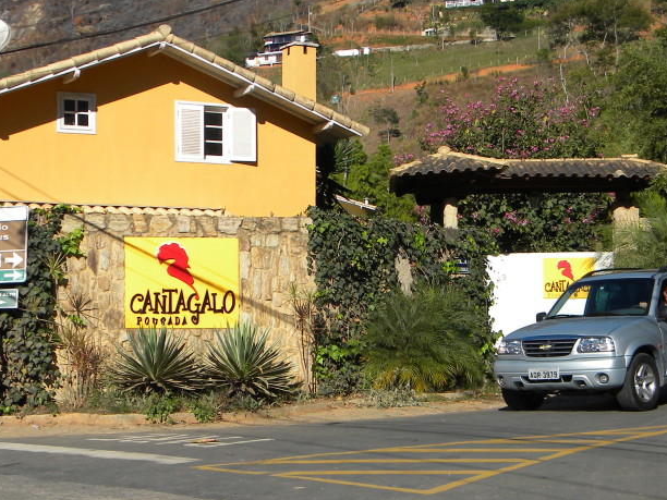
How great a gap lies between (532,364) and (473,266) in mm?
4891

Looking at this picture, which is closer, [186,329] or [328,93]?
[186,329]

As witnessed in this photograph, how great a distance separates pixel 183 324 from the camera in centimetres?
1642

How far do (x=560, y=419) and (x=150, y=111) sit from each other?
13.0 m

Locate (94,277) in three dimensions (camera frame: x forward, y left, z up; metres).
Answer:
(15.80, 3.54, -0.40)

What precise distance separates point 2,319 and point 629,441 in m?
8.60

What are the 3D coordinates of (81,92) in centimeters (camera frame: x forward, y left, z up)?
(2293, 539, 338)

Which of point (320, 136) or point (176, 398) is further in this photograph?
point (320, 136)

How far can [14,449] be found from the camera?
12.0 meters

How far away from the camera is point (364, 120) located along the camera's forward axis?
79.4 meters

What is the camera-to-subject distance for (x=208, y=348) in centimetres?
1633

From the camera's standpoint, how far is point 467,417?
14.7m

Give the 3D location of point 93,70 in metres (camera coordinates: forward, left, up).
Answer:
(23.03, 5.15, 3.86)

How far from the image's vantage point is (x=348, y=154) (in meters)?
28.1

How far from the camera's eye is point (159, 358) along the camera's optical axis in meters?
15.2

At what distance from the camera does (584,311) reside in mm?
15669

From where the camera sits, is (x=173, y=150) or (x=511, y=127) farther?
(x=511, y=127)

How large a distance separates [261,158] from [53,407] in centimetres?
1106

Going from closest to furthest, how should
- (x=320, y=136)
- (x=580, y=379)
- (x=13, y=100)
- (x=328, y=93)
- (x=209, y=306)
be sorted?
(x=580, y=379)
(x=209, y=306)
(x=13, y=100)
(x=320, y=136)
(x=328, y=93)

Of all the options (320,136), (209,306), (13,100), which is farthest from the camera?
(320,136)

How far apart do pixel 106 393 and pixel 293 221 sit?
4.07 m

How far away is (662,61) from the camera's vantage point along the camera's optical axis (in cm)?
2547

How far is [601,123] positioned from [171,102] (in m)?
17.5
